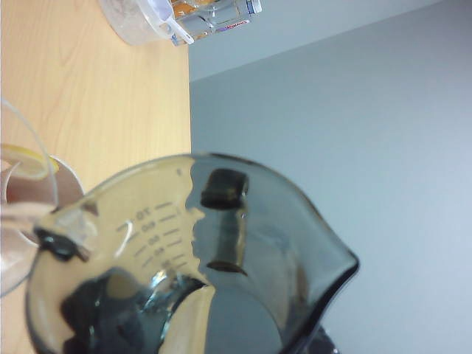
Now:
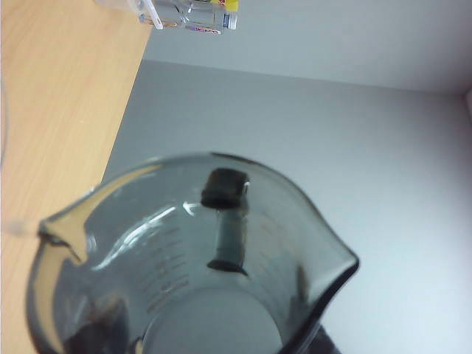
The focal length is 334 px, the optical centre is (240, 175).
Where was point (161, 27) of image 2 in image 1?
[192, 41]
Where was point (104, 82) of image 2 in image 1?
[163, 112]
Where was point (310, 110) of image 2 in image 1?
[372, 58]
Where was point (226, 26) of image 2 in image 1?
[251, 12]
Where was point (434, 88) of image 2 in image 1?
out of view
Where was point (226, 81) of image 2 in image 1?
[274, 66]
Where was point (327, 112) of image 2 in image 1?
[390, 52]
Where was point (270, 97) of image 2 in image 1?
[323, 63]
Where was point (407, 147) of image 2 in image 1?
out of view
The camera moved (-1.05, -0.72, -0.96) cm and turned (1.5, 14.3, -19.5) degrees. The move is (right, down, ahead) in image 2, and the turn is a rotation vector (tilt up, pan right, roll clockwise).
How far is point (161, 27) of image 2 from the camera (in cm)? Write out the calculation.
Same point in image 1: (192, 41)
Lens distortion: small
Corrected for the turn = (192, 41) rotated by (-1.5, -14.3, 19.5) degrees = (154, 21)
Parallax in x = 154 - 161 = -7 px, too small to triangulate
Depth by eye ≈ 65.4 cm
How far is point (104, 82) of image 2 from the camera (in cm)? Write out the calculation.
Same point in image 1: (163, 112)
Lens distortion: small
Corrected for the turn = (163, 112) rotated by (-1.5, -14.3, 19.5) degrees = (98, 77)
Parallax in x = 98 - 104 = -6 px, too small to triangulate
Depth by eye ≈ 65.5 cm
